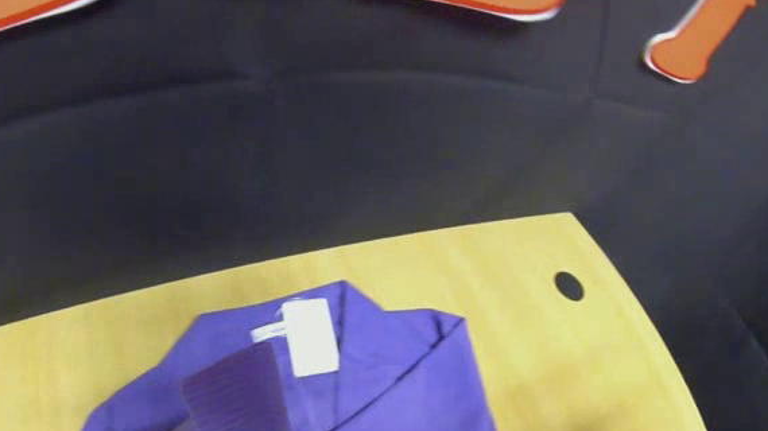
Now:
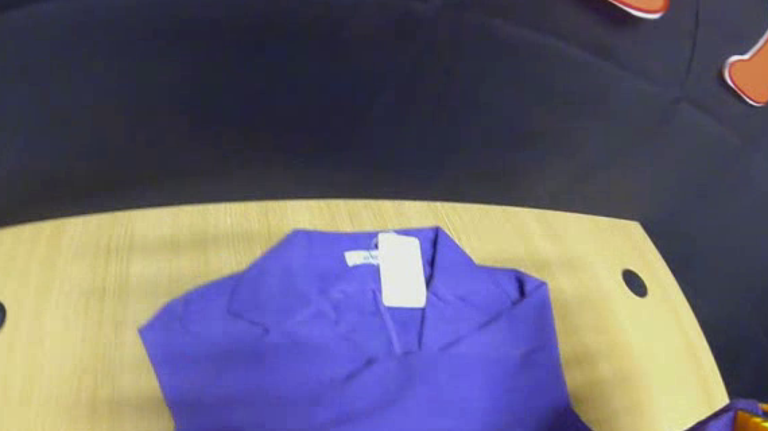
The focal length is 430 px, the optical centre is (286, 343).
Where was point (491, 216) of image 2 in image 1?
[404, 248]
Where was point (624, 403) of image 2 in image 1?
[566, 423]
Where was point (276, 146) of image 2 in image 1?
[152, 248]
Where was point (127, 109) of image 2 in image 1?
[2, 250]
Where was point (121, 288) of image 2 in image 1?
[53, 396]
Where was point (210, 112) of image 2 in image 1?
[77, 236]
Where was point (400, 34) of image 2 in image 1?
[229, 122]
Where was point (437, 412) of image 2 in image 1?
out of view
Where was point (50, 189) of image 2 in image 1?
out of view
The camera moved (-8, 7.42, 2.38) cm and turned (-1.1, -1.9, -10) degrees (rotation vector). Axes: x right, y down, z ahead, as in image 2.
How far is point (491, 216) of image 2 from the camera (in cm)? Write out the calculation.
Match in image 1: (404, 248)
Lens distortion: too large to triangulate
Depth by eye: about 49.8 cm
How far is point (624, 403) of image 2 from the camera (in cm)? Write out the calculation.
Match in image 1: (566, 423)
Lens distortion: too large to triangulate
Depth by eye: about 38.9 cm
